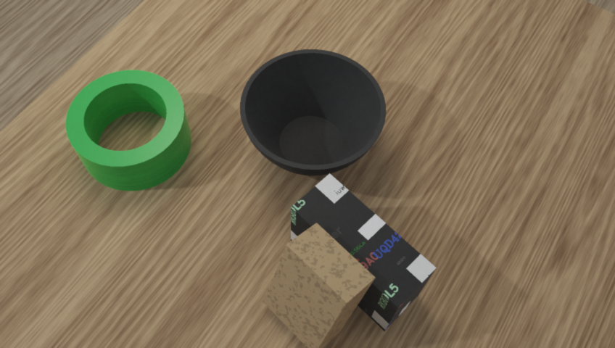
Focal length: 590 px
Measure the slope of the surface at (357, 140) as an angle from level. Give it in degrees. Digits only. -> 60
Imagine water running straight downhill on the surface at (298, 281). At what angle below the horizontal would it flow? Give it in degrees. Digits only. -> 70
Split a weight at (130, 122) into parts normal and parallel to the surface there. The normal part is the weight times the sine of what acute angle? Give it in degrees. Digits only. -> 90
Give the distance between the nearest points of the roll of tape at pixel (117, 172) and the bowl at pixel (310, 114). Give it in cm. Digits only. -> 5.6
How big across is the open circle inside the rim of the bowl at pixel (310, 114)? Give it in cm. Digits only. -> 12.4
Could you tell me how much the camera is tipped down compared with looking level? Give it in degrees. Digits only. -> 61
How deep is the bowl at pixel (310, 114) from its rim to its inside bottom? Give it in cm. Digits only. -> 6.3
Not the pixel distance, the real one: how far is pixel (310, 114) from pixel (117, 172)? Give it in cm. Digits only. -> 19.9
